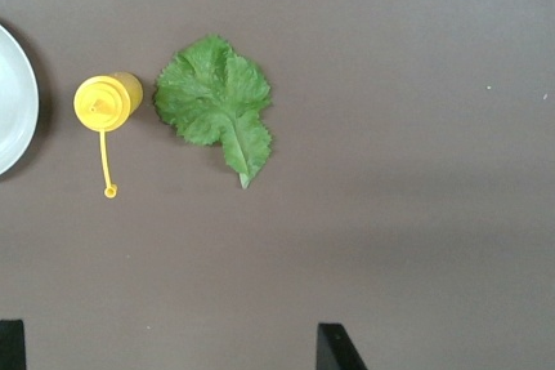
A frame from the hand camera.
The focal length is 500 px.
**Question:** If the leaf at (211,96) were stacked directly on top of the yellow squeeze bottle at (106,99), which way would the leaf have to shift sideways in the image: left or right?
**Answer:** Left

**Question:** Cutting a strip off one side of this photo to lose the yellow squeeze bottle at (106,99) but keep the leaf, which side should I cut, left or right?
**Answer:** Left

